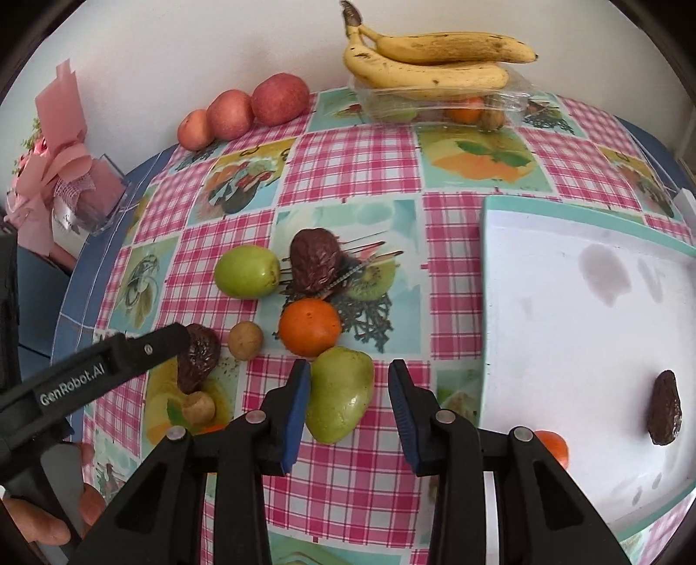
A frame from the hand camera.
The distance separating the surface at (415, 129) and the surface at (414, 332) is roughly 20.6 cm.
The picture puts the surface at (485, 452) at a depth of 6.2 cm.
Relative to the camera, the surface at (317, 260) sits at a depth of 16.2 cm.
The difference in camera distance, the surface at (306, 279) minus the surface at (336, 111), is -11.1 cm.
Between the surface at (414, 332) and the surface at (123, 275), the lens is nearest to the surface at (414, 332).
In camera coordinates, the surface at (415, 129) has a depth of 22.5 cm.
